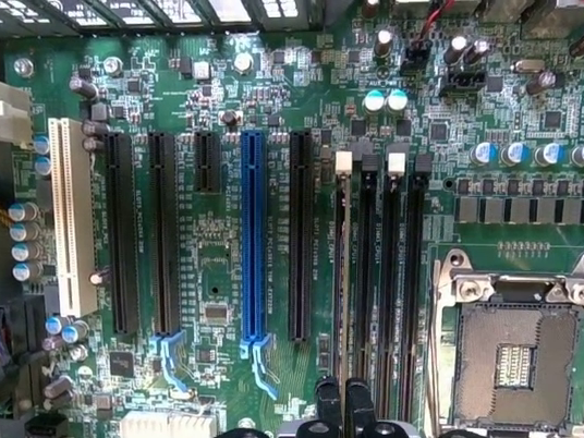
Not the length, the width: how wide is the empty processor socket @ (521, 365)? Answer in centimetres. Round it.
I'd put it at 5 centimetres.
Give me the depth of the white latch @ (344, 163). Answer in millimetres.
I'd say 167 millimetres.
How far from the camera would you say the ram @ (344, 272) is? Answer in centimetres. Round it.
Looks like 19 centimetres.
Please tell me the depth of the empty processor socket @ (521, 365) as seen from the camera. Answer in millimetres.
The empty processor socket @ (521, 365) sits about 188 millimetres away.
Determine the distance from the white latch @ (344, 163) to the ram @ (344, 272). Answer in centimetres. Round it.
approx 5 centimetres
